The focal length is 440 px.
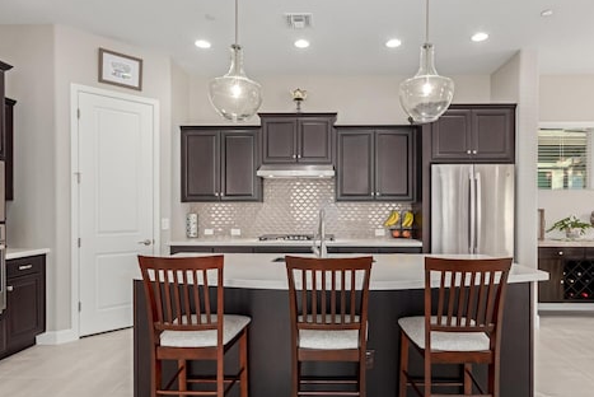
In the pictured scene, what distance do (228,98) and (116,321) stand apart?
10.0 ft

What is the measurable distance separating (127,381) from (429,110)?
9.66ft

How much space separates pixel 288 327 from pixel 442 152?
3166 mm

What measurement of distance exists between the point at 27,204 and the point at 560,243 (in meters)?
5.87

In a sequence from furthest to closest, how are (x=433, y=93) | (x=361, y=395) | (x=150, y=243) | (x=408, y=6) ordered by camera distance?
(x=150, y=243) → (x=408, y=6) → (x=433, y=93) → (x=361, y=395)

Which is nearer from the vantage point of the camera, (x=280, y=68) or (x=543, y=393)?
(x=543, y=393)

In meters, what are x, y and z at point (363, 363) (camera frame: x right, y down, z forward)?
(0.34, 0.85, 2.23)

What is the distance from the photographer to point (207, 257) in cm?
219

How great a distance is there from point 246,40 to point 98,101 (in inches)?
64.7

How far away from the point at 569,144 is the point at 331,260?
528cm

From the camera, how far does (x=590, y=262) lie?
5.24m

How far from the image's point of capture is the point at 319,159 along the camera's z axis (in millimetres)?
5475

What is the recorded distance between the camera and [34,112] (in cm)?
441

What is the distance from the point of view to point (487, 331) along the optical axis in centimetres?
217

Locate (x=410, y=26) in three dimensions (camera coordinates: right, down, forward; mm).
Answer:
(1103, -1668, 4315)

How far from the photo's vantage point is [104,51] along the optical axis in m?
4.73

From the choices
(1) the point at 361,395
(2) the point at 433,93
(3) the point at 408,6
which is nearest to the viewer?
(1) the point at 361,395

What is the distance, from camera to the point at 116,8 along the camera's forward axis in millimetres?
4053

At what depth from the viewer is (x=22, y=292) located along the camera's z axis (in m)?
4.02

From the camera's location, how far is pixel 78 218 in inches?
177

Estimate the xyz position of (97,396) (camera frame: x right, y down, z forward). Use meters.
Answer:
(-1.39, 1.38, 3.10)

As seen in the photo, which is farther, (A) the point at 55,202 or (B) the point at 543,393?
(A) the point at 55,202
